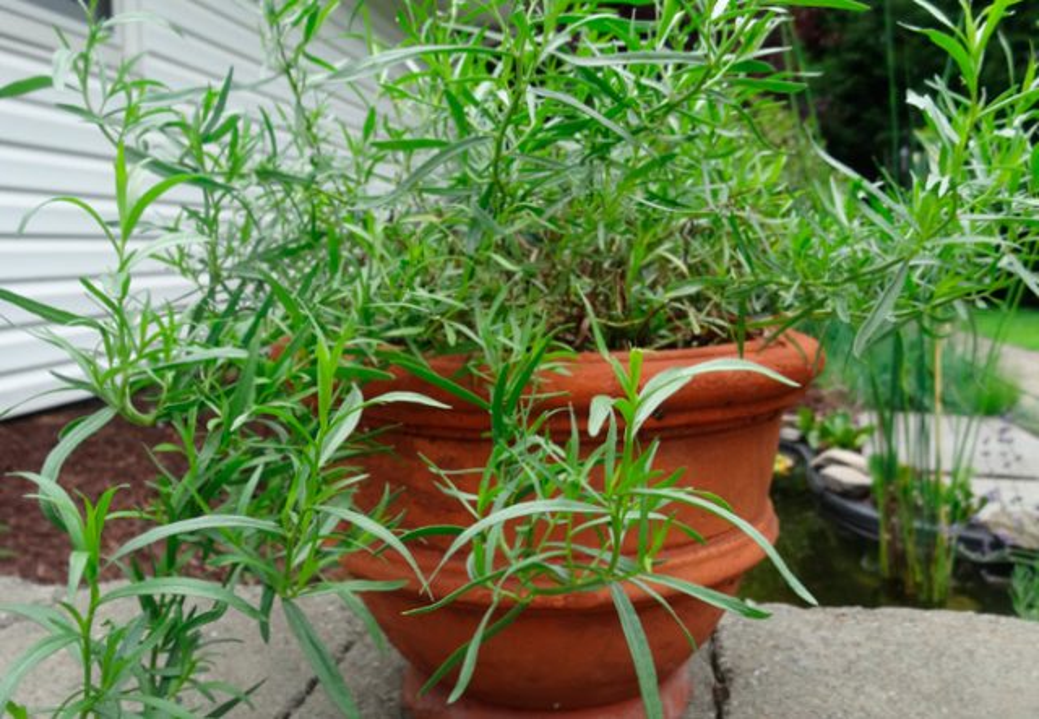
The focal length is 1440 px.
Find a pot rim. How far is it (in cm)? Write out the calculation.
Pixel: (599, 380)
Endpoints: (366, 413), (820, 370)
Size in pixels = √((820 − 366)² + (413 − 370)²) = 456 px
Real size ≈ 29.6 cm
Depth = focal length × real size ÷ size in pixels = 1440 × 29.6 ÷ 456 = 93.5 cm
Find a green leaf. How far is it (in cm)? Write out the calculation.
Pixel: (398, 59)
Endpoints: (319, 80), (500, 51)
Size in pixels = √((500 − 319)² + (80 − 51)²) = 183 px
Real size ≈ 10.0 cm
Depth = focal length × real size ÷ size in pixels = 1440 × 10.0 ÷ 183 = 78.7 cm
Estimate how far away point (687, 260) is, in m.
1.01
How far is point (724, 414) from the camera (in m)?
0.95
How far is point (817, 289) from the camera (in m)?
0.94
